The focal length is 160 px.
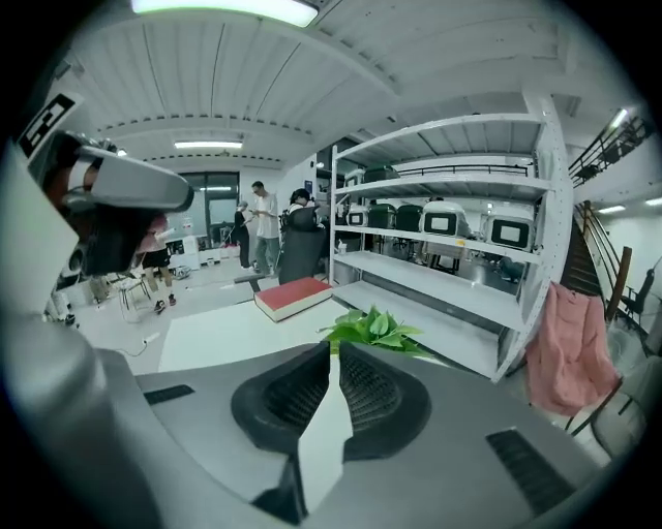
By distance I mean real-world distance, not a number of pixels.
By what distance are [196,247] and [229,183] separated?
200.9cm

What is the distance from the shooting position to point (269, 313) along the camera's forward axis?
1.587ft

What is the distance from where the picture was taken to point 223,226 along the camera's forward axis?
383.8 centimetres

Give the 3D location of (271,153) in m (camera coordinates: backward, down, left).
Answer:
(-3.349, -2.869, 1.595)

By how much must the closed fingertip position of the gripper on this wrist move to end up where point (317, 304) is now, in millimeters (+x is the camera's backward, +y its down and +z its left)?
(-488, 102, 57)

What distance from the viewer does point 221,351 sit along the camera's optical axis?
322 mm

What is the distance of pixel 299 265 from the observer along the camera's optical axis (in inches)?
41.95

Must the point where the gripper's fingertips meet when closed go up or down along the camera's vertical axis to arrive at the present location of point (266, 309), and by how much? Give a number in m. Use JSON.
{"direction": "down", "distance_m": 0.099}

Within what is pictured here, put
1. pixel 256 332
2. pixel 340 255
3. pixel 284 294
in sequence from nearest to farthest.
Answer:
pixel 256 332
pixel 284 294
pixel 340 255

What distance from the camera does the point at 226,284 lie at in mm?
2500

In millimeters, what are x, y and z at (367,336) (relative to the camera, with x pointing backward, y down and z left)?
(-246, 121, -58)

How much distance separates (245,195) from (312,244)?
405.2 cm

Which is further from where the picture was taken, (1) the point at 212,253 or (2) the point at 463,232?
(1) the point at 212,253

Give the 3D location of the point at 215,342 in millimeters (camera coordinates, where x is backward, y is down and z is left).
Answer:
(-348, 218, 330)

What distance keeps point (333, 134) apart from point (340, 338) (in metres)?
3.258

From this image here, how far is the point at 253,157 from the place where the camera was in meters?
3.494

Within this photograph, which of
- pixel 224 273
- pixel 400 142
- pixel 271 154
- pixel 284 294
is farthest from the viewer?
pixel 271 154

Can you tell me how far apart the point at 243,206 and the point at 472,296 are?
393.8 cm

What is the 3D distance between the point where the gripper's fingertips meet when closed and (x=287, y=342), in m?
0.347

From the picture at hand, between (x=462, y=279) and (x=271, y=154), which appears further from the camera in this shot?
(x=271, y=154)

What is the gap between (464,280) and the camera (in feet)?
4.137

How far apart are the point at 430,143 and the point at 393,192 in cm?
60.5

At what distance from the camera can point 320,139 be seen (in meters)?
2.607

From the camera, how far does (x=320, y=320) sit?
1.635 feet

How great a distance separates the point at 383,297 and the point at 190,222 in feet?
16.171

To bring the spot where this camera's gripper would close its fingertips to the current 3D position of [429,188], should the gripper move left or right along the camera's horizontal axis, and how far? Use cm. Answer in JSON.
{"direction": "right", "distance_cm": 82.9}

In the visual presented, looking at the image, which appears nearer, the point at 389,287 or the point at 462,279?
the point at 462,279
